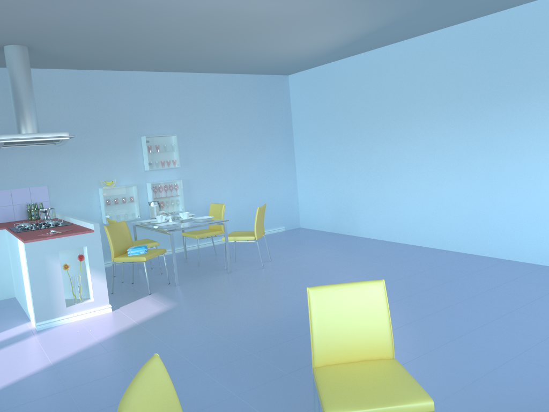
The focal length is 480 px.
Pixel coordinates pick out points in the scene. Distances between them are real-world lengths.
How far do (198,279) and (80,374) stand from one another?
2.17 m

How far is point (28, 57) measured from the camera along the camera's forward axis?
4603mm

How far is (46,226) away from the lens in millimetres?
4715

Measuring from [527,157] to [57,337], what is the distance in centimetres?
446

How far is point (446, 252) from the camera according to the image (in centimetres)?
539

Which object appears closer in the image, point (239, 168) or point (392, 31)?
point (392, 31)

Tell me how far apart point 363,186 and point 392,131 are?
36.3 inches

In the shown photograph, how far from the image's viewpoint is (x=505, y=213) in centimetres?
482

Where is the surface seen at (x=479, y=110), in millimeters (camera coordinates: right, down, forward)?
(2144, -995, 4971)

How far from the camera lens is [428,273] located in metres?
4.60

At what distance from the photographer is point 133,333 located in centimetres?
366

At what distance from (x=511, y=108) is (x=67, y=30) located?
4.23 meters

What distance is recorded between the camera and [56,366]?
3166 mm

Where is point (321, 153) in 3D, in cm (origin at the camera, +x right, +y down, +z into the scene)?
(71, -80, 724)

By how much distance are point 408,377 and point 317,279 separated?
2882 mm

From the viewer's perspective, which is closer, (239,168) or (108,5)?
(108,5)

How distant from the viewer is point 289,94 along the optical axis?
7.73 meters

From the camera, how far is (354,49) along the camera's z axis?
608cm

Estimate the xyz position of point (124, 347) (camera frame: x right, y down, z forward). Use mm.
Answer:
(-1072, 1011, 3402)

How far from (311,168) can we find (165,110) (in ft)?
7.90

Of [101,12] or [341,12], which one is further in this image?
[341,12]

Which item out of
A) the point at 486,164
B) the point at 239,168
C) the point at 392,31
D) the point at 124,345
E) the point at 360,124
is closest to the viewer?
the point at 124,345

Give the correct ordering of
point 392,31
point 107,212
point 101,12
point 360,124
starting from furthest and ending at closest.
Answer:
point 360,124 > point 107,212 > point 392,31 > point 101,12
